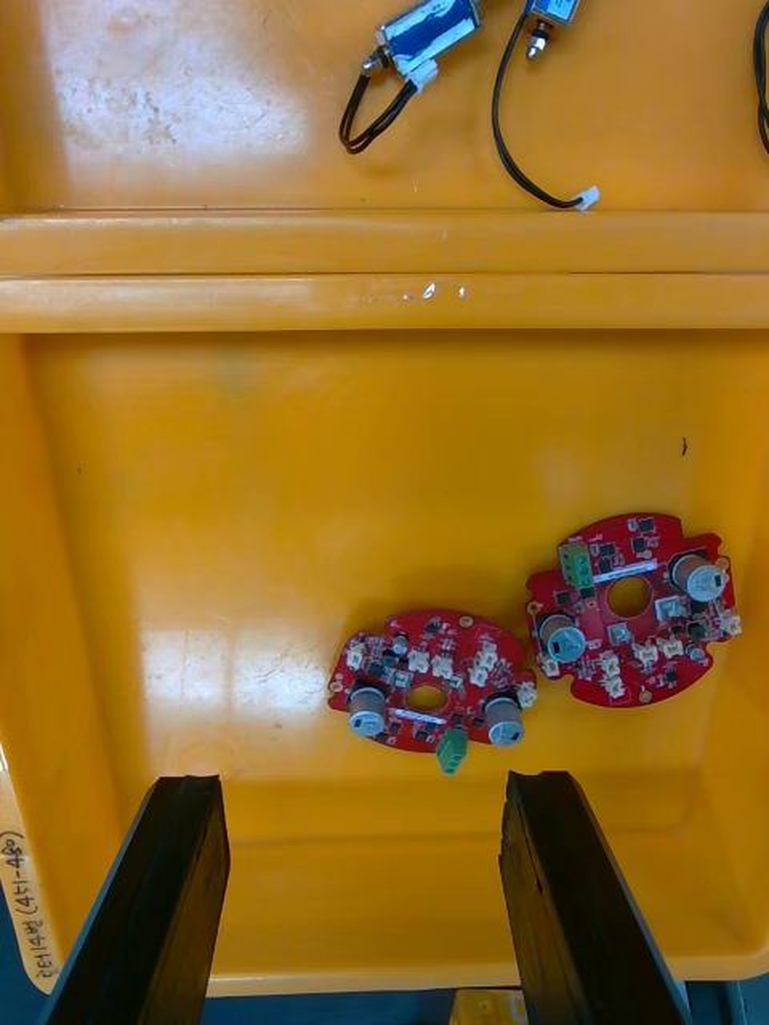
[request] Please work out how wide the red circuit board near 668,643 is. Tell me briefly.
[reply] The red circuit board near 668,643: about 9.2 cm.
